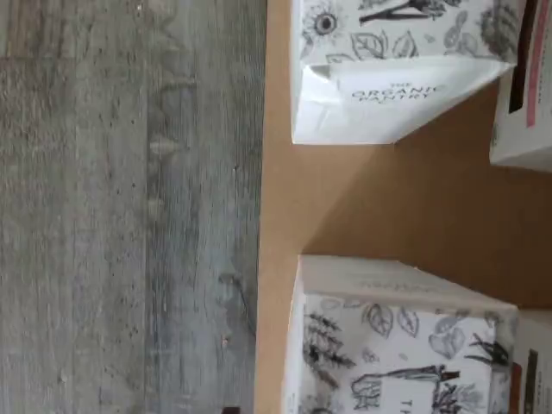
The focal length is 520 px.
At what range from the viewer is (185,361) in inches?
16.02

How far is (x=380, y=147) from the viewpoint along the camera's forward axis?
33.5 cm

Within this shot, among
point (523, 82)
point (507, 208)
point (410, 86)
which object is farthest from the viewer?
point (507, 208)

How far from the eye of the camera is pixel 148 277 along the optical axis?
1.329 ft

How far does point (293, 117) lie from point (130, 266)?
0.647 ft

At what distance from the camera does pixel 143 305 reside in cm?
40.5

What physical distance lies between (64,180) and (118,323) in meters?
0.12

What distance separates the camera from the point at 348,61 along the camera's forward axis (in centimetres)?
15.1

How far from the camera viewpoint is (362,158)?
13.19 inches

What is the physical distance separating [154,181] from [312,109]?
227 mm

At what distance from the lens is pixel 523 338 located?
0.29 m

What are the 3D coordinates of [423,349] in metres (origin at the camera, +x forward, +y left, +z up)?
(0.148, -0.040, -0.038)

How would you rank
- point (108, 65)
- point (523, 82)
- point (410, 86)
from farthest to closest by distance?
point (108, 65) → point (523, 82) → point (410, 86)

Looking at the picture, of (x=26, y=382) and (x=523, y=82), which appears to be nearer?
(x=523, y=82)

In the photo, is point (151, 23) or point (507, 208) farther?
point (151, 23)

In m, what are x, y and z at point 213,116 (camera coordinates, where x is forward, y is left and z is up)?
(0.405, 0.055, 0.078)

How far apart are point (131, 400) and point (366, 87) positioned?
336mm

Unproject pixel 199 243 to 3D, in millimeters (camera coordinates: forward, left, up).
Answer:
(406, 66, -21)

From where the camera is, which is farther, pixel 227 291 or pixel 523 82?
pixel 227 291

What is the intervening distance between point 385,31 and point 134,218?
0.30 m

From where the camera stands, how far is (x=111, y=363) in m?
0.41

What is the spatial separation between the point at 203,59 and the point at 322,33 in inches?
10.66

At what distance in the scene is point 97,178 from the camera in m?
0.40
